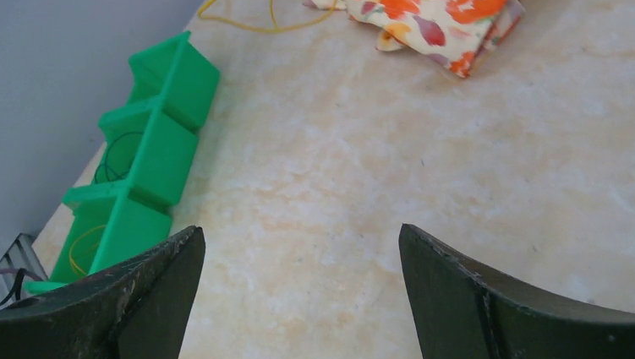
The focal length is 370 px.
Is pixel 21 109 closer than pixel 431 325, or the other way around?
pixel 431 325

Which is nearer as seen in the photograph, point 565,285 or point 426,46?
point 565,285

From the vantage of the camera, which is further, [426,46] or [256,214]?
[256,214]

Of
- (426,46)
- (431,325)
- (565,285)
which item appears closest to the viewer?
(431,325)

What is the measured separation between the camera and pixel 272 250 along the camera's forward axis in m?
0.367

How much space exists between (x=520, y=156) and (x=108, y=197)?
0.423 meters

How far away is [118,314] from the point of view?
0.081 m

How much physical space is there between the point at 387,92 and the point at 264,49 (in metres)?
0.238

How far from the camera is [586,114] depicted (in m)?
0.280

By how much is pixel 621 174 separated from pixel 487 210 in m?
0.088

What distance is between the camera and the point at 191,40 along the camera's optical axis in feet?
2.222

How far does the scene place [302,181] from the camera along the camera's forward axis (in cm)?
38.9

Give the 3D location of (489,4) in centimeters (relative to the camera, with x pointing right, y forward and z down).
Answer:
(14.5, 31.0, -14.8)

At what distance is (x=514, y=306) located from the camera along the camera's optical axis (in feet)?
0.239

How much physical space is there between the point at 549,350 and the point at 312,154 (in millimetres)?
348

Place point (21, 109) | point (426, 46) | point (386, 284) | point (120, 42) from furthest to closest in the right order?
point (120, 42), point (21, 109), point (426, 46), point (386, 284)

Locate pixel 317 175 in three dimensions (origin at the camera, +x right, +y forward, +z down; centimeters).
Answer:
(0.0, 38.3, -0.4)

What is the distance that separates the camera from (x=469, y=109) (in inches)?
13.01

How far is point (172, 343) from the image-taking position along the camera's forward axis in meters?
0.113

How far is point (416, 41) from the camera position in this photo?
13.43 inches

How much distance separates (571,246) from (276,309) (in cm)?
23.8

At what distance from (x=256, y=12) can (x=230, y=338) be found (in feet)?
1.633

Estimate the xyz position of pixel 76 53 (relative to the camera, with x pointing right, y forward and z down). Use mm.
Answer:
(-430, 641, -225)
